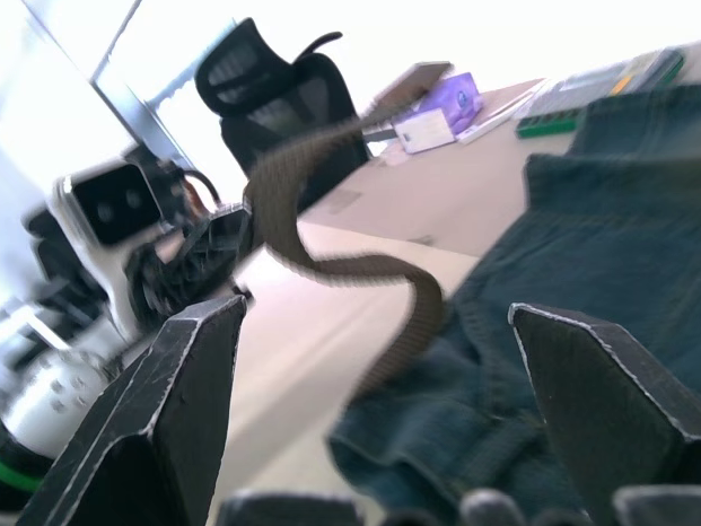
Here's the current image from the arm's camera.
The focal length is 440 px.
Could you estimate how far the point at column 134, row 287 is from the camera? approx. 232 mm
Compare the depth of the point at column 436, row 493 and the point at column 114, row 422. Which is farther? the point at column 436, row 493
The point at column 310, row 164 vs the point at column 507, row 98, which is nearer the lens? the point at column 310, row 164
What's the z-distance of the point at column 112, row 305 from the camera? approx. 236 mm
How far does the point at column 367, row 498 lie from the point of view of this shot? approx. 243 mm
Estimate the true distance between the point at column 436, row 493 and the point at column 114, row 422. approx. 196 mm
